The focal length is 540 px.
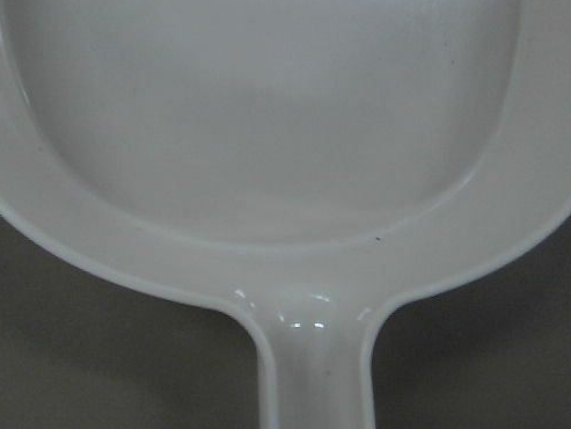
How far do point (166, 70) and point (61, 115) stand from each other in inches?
1.57

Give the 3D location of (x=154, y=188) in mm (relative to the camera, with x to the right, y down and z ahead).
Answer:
(-46, -9, 188)

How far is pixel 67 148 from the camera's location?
0.185 meters

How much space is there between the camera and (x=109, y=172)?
0.186 m

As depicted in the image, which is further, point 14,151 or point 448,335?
point 448,335

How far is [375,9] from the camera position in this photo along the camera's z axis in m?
0.206

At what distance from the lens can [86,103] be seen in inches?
7.37

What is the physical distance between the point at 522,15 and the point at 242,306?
15.2 centimetres

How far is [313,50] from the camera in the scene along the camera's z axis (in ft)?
0.662

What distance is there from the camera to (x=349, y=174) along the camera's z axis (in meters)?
0.200

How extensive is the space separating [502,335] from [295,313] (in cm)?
9.6

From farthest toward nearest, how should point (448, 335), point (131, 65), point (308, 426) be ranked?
point (448, 335) → point (131, 65) → point (308, 426)

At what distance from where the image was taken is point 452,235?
187 mm

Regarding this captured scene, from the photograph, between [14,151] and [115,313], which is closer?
[14,151]

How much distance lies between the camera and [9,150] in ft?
0.553

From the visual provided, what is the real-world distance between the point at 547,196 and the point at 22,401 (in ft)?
0.645

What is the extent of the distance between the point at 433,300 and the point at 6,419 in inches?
6.51

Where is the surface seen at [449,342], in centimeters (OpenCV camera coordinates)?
(6.4, 5.0, 21.3)

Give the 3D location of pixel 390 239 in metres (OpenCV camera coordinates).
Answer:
(0.038, 0.009, 0.194)

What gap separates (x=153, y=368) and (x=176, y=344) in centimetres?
1.2

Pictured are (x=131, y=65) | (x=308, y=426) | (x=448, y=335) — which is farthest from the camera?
(x=448, y=335)

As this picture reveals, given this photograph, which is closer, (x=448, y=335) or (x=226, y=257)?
(x=226, y=257)

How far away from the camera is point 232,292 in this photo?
0.555ft
